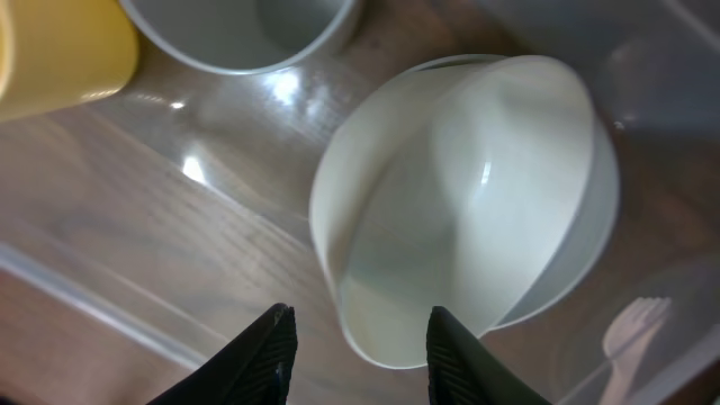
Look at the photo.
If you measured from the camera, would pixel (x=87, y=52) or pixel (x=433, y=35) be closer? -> Out of pixel (x=87, y=52) and pixel (x=433, y=35), closest to the camera is pixel (x=87, y=52).
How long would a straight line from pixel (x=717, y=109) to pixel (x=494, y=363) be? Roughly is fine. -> The direct distance between pixel (x=717, y=109) and pixel (x=494, y=363) works out to 0.22 m.
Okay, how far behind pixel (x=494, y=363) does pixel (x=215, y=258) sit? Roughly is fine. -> The depth of pixel (x=215, y=258) minus the depth of pixel (x=494, y=363) comes out to 0.17 m.
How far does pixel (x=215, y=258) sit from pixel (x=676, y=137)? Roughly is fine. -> Measured point to point, pixel (x=676, y=137) and pixel (x=215, y=258) are 0.27 m apart.
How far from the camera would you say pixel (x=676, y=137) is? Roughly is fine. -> The distance from the camera to pixel (x=676, y=137) is 0.19 m.
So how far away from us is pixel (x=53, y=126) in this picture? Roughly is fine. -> Pixel (x=53, y=126) has a depth from the camera of 0.21 m.
